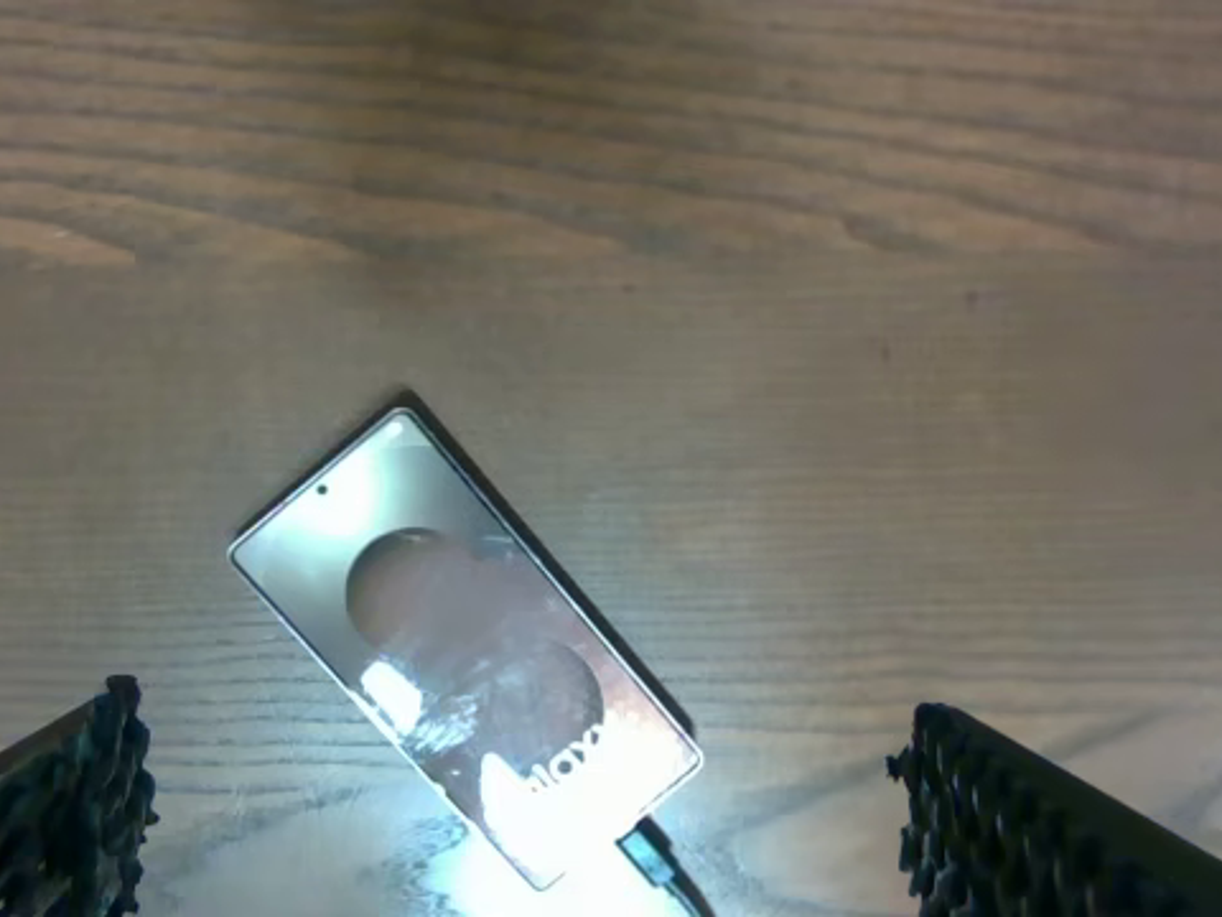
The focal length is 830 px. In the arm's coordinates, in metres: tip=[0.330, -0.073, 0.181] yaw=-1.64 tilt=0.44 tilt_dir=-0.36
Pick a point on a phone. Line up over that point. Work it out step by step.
Phone: at (403, 576)
Spot straight below the gripper: (474, 539)
Offset right in the picture ~ -0.023 m
Offset up in the picture ~ -0.012 m
Picture right, in the arm's axes = (cos(yaw), sin(yaw)) = (cos(-1.64), sin(-1.64)) = (-0.069, -0.998)
Picture up, in the arm's axes = (-sin(yaw), cos(yaw)) = (0.998, -0.069)
Move = offset right * picture right + offset up * picture up = -0.023 * (-0.069, -0.998) + (-0.012) * (0.998, -0.069) = (-0.010, 0.024) m
Target = tip + move = (0.330, -0.073) + (-0.010, 0.024) = (0.320, -0.049) m
Distance to move = sqrt((-0.010)**2 + 0.024**2) = 0.026 m
Already lined up (within 0.02 m)? 0.026 >= 0.02, so no
